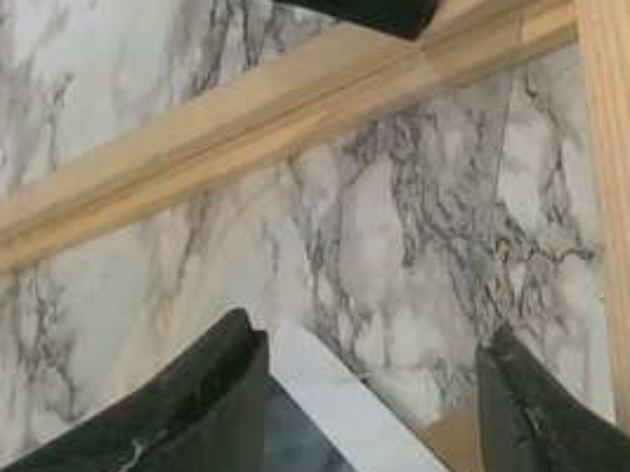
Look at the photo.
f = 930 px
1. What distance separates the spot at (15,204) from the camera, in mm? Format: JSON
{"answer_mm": 366}
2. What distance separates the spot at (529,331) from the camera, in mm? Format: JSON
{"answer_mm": 204}
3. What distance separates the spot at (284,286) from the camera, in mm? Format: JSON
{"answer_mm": 267}
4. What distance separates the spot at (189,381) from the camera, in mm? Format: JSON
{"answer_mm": 118}
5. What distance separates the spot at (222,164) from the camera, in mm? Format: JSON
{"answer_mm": 297}
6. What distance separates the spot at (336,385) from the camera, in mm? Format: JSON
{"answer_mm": 237}
